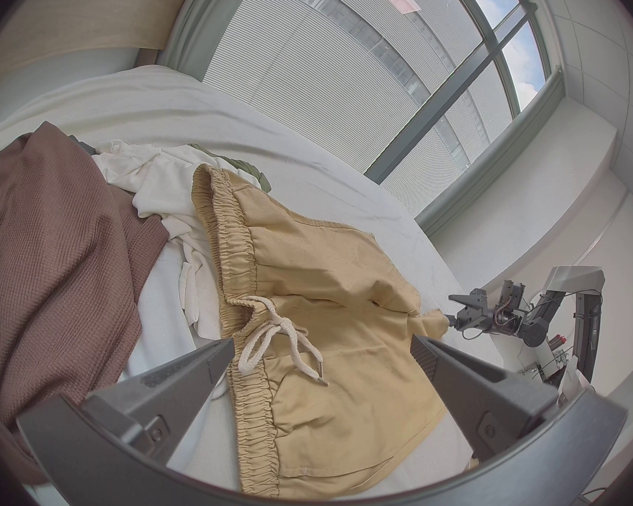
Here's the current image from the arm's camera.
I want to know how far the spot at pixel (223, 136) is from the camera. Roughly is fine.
39 cm

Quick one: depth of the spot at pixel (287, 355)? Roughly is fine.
17 cm

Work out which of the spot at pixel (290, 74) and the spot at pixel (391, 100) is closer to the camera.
the spot at pixel (290, 74)

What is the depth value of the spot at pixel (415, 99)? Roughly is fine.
103 cm

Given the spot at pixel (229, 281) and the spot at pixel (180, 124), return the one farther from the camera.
the spot at pixel (180, 124)

